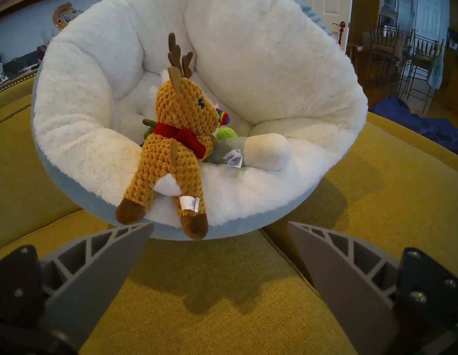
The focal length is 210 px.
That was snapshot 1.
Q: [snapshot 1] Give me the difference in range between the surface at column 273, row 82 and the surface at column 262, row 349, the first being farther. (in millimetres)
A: 98 mm.
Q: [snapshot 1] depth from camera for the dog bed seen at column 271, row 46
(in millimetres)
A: 283 mm.
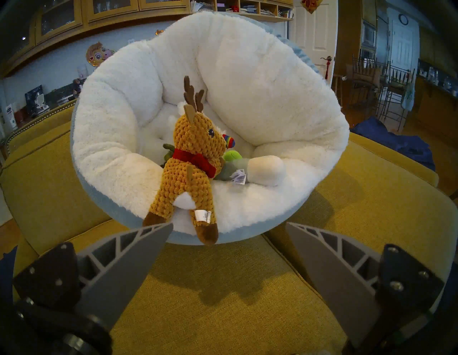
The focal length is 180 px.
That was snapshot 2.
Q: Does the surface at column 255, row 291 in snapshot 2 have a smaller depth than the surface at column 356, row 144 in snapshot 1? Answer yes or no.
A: Yes.
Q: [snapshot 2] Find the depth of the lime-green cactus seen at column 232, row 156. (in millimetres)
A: 319 mm.
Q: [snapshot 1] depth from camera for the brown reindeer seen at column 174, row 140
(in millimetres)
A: 196 mm.
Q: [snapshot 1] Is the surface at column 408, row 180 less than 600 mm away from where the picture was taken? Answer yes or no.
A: Yes.
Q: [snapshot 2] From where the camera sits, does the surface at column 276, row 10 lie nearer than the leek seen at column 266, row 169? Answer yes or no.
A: No.
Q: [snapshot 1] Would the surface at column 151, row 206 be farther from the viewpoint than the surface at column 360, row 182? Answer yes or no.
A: No.
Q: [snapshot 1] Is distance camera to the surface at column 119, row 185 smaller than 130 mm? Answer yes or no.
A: No.
